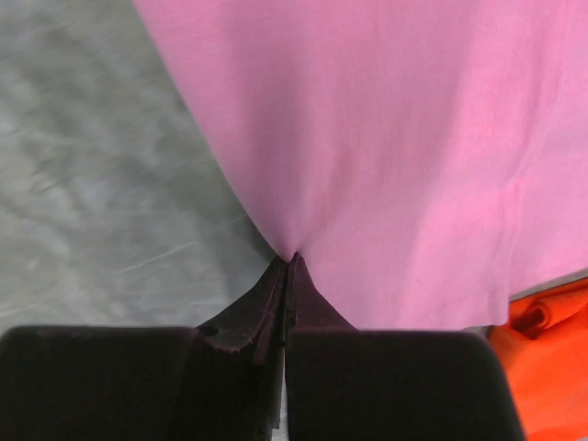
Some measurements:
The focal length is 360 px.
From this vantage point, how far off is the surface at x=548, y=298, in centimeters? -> 20.4 centimeters
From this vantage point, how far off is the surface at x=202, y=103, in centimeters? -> 10.2 centimeters
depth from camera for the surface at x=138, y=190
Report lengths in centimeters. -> 11.4 centimeters
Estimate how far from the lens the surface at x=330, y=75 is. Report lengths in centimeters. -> 10.4 centimeters
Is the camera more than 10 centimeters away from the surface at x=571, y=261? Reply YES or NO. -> YES
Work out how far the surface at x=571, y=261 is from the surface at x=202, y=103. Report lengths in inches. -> 7.7 inches
